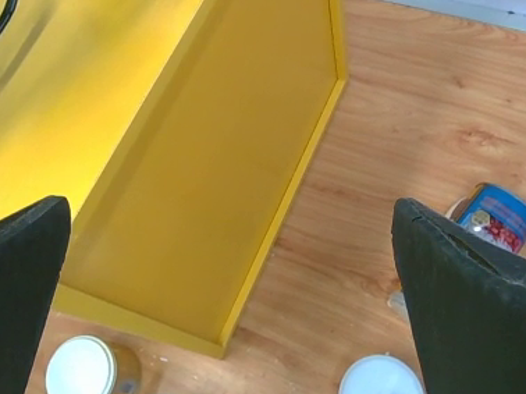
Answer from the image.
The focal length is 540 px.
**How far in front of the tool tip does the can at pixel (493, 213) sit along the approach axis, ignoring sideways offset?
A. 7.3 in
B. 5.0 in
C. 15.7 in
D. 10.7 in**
A

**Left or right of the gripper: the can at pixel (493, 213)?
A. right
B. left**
A

